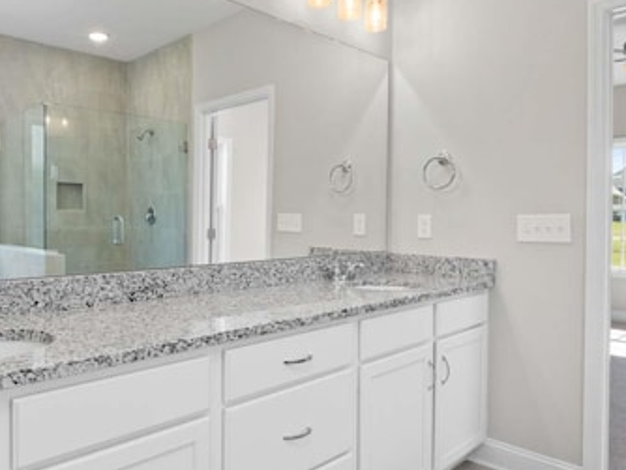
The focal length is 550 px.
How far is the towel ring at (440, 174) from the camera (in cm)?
265.8
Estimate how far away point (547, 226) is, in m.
2.322
